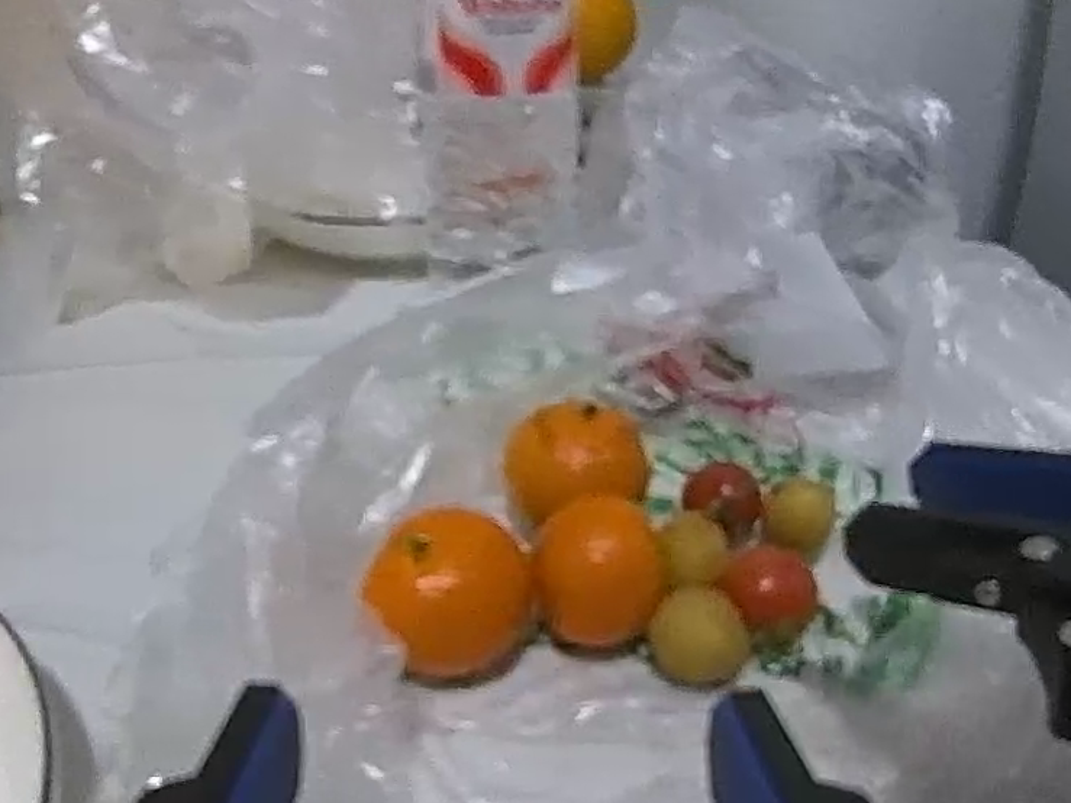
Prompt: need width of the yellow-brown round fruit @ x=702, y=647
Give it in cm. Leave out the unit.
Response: 3

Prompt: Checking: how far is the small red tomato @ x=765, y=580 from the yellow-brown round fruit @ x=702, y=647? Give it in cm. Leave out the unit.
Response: 3

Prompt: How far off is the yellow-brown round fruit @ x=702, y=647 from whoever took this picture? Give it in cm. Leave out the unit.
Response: 22

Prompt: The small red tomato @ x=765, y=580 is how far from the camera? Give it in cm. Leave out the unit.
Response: 23

